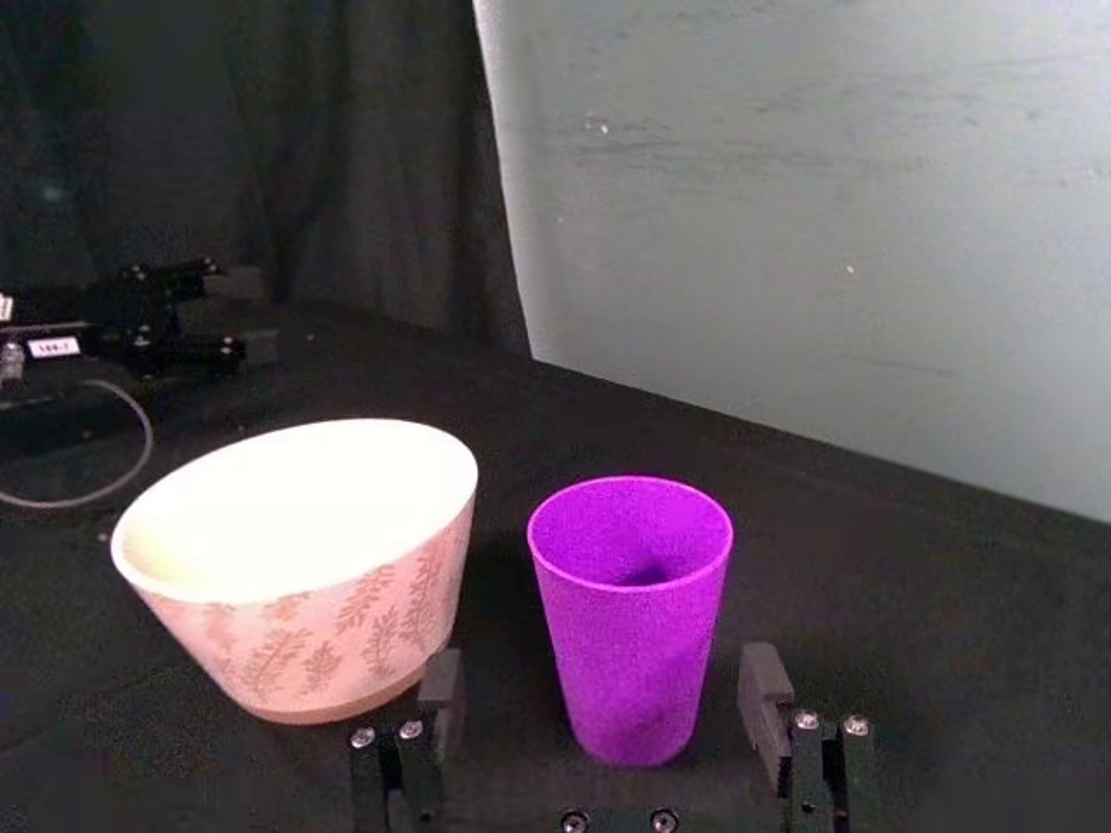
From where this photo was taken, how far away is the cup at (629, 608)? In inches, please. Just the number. 7.6
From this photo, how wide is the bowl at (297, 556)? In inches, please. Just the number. 4.5
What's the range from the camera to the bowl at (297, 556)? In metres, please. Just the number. 0.321
